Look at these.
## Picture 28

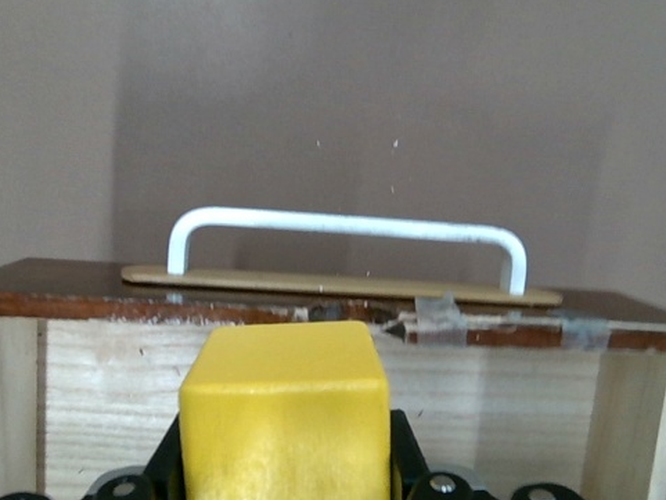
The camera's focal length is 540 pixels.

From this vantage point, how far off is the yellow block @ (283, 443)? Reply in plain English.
Around 12.3 cm.
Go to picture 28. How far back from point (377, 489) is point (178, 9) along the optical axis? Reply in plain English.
I'd say 22.3 cm.
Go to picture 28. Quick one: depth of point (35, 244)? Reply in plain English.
37.1 cm, roughly.
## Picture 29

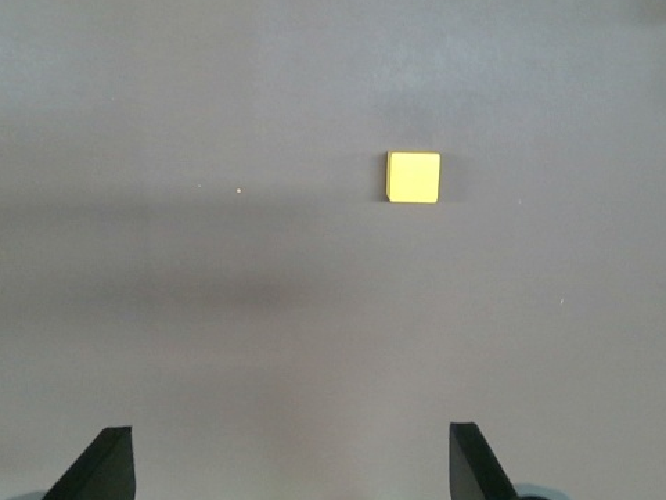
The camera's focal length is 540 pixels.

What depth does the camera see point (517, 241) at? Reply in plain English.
60.6 cm.
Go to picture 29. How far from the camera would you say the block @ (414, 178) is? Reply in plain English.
54.8 cm or so.
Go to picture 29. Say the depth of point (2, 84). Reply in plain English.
Its depth is about 58.1 cm.
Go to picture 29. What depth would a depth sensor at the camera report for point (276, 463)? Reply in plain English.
Around 68.5 cm.
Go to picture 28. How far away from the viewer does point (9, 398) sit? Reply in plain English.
I'd estimate 24.1 cm.
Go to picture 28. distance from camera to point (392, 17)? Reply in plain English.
The camera is 36.4 cm from point (392, 17).
